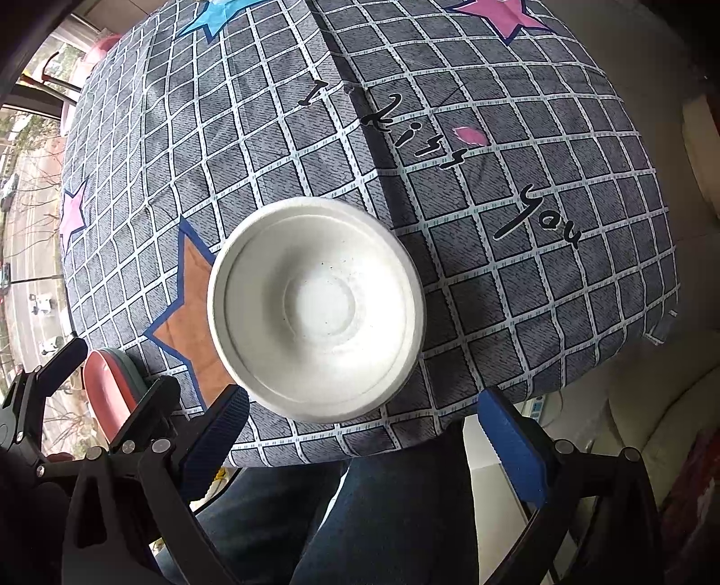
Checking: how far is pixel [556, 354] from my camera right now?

Approximately 20.7 cm

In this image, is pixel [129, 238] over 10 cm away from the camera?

Yes

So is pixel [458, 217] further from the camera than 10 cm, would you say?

Yes

